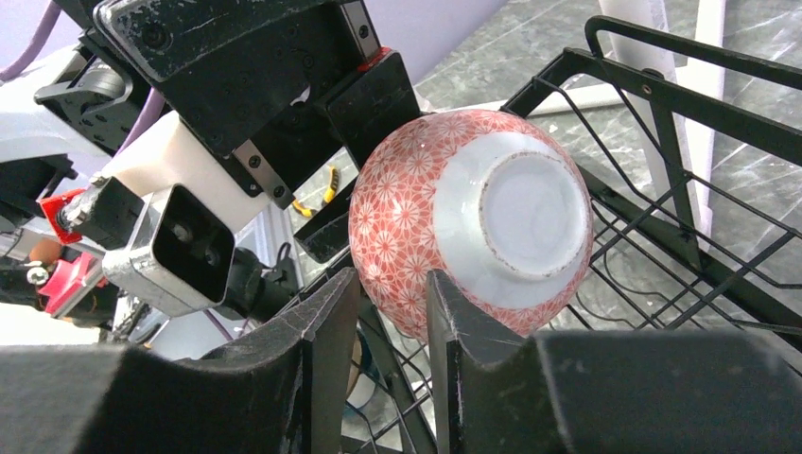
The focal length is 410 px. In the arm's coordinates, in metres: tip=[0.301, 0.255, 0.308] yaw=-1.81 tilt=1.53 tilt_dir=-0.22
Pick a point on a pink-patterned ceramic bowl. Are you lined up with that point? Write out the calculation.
Pink-patterned ceramic bowl: at (472, 200)
Going straight down, the gripper lands at: (405, 286)
Error right in the image ~ 0.034 m
Error up in the image ~ 0.021 m
Image right, in the arm's axes = (cos(yaw), sin(yaw)) = (cos(-1.81), sin(-1.81)) = (-0.237, -0.972)
Image up, in the arm's axes = (-sin(yaw), cos(yaw)) = (0.972, -0.237)
Move = error right * image right + error up * image up = 0.034 * (-0.237, -0.972) + 0.021 * (0.972, -0.237) = (0.012, -0.038) m
New position = tip + move = (0.301, 0.255) + (0.012, -0.038) = (0.313, 0.217) m
Length of the move = sqrt(0.012**2 + (-0.038)**2) = 0.040 m
Lined up (within 0.02 m)? 0.040 >= 0.02, so no
